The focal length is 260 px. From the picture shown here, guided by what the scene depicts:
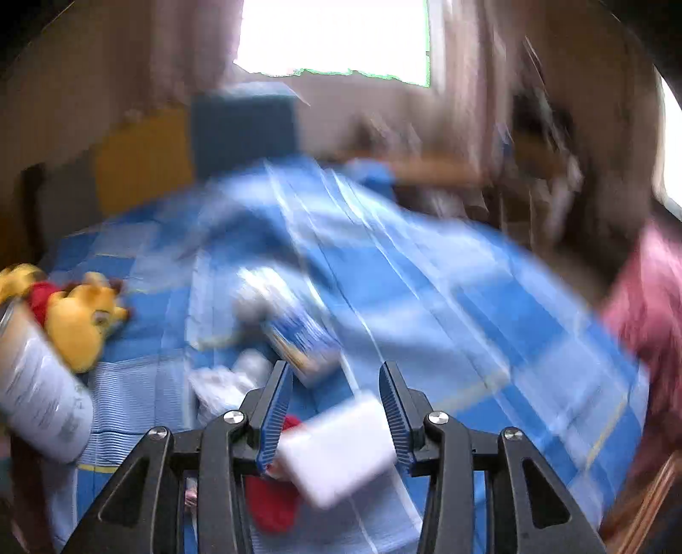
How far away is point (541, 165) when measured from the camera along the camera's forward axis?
3.850 ft

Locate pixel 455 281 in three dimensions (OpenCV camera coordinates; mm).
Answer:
(180, -24, 361)

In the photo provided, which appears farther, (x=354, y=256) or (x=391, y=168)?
(x=391, y=168)

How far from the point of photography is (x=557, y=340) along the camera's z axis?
26.1cm

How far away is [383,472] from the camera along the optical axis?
0.176 metres

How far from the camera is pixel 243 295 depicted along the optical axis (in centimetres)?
29.4

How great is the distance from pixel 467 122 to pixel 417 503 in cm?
148.7

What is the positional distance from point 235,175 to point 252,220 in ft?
1.099

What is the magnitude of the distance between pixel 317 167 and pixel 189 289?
2.039ft

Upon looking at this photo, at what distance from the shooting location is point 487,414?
205 millimetres

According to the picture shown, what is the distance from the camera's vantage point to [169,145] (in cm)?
60.9

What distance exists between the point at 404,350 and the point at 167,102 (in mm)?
1120

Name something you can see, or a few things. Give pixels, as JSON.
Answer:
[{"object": "plush", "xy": [81, 324]}]

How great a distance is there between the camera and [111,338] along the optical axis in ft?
0.916

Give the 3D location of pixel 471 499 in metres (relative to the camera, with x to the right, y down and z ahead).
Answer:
(0.031, 0.046, 0.040)

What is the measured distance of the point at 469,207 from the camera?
0.887m

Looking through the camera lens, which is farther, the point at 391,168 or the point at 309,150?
the point at 309,150

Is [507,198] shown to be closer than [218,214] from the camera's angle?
No
